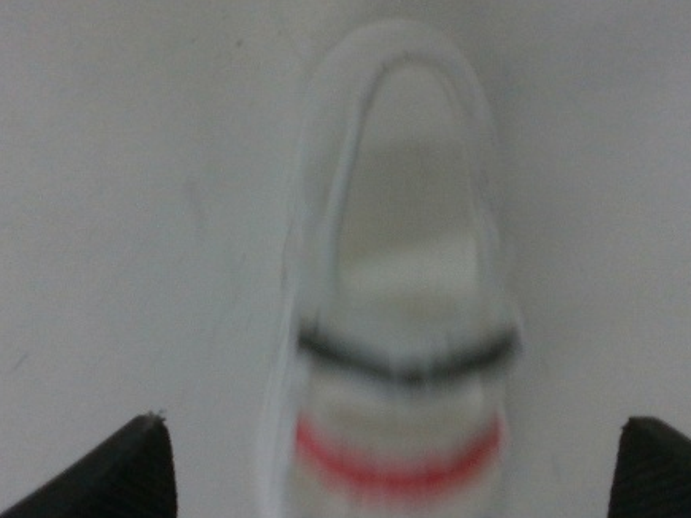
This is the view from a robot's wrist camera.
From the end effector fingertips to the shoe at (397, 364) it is 4.2cm.
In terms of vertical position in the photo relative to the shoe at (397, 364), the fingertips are further down.
